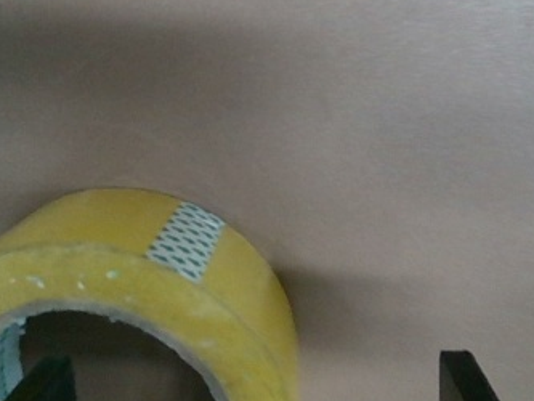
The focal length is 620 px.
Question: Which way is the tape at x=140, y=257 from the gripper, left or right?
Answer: Left.

